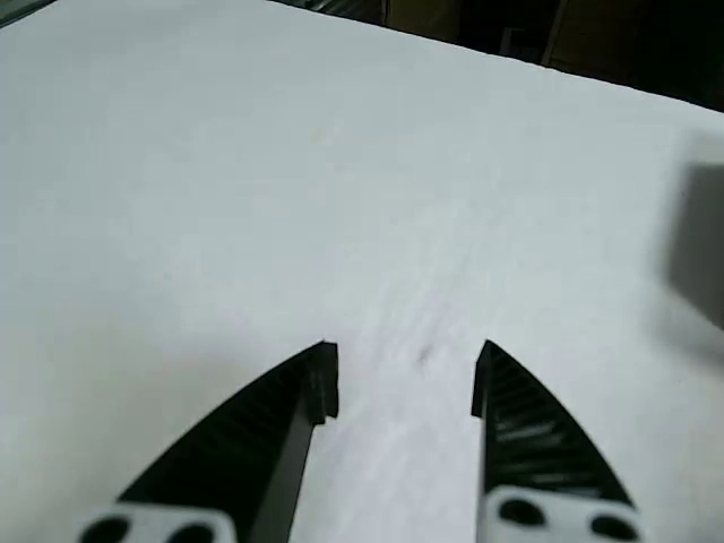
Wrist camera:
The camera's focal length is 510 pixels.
Question: Quick check: how far is point (358, 519) from point (471, 261) (cm)? Round it. Number only.
Answer: 13

Question: Of point (358, 519) and point (199, 384), which lies nearer to the camera?
Answer: point (358, 519)

Question: At what distance from the camera does point (622, 517) appear (cm)? Round it. Number only.
Answer: 7

